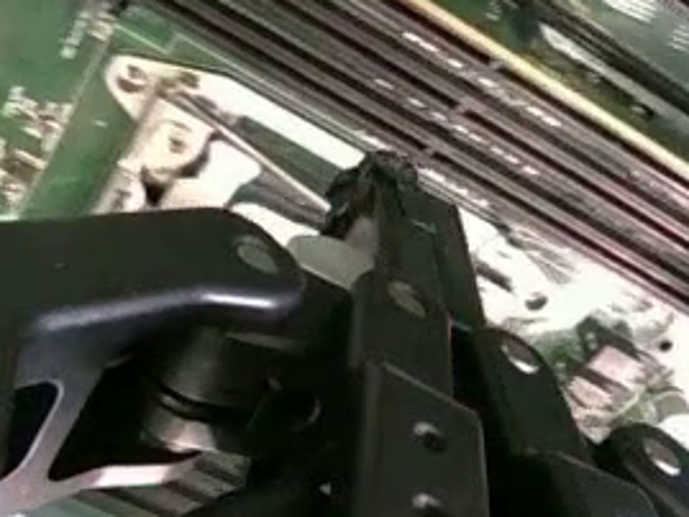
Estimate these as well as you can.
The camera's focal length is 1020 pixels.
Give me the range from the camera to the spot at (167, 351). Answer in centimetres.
Around 11 cm.

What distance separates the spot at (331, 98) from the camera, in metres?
Somewhere near 0.19 m.

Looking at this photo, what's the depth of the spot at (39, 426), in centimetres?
Roughly 10 cm from the viewpoint.

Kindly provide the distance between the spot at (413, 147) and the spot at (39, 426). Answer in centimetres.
About 11 cm apart.

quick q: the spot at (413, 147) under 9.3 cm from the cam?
No

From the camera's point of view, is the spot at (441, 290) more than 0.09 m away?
Yes

